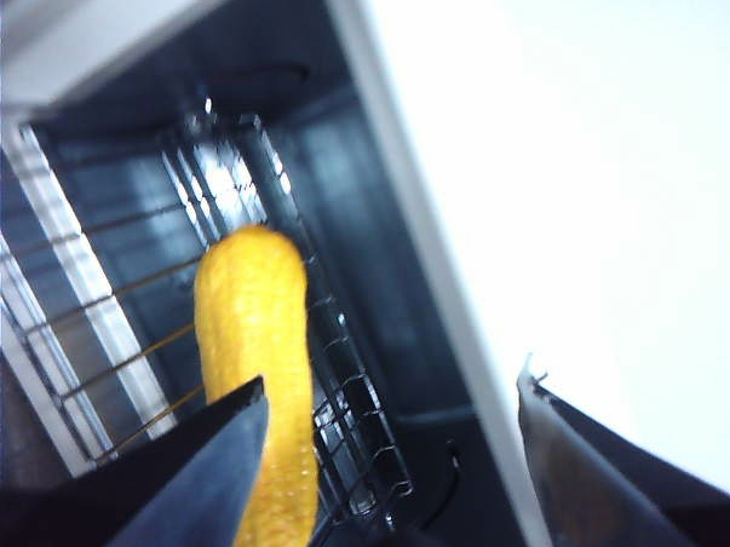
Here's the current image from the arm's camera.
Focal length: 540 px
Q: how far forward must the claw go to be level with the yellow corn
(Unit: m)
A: 0.08 metres
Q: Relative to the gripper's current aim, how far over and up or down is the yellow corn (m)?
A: Left: 0.05 metres, up: 0.00 metres
